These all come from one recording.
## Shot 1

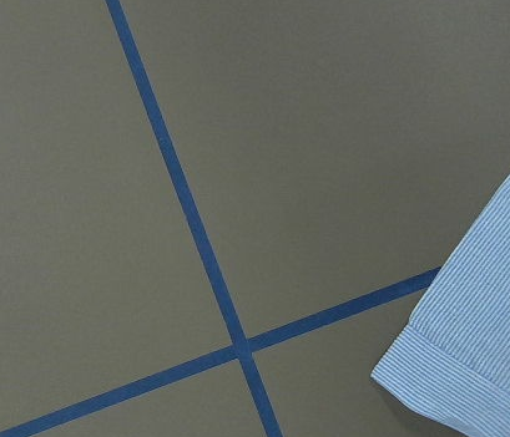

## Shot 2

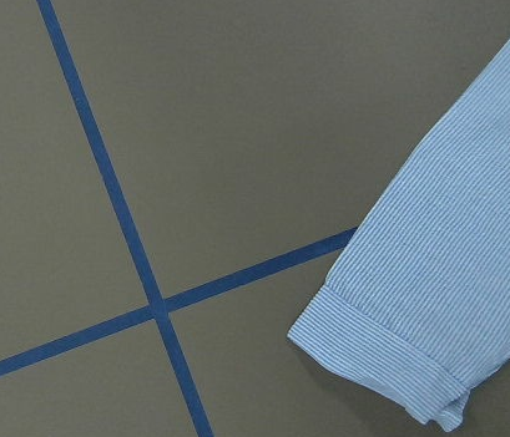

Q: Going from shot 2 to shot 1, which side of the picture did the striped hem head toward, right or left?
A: Right
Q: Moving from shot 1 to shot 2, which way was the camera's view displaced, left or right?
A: Right
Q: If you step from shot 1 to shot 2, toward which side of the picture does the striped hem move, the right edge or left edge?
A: Left edge
